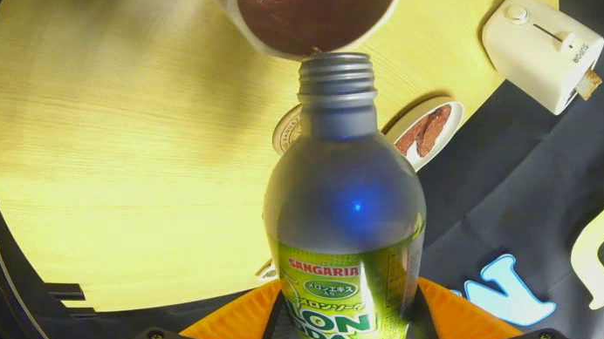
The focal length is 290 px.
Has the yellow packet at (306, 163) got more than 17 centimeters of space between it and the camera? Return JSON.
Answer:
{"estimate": null}
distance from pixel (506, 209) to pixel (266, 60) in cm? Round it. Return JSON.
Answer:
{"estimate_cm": 67}
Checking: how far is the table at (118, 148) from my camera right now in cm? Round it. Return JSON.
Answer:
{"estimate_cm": 24}
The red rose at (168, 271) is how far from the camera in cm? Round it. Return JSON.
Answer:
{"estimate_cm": null}
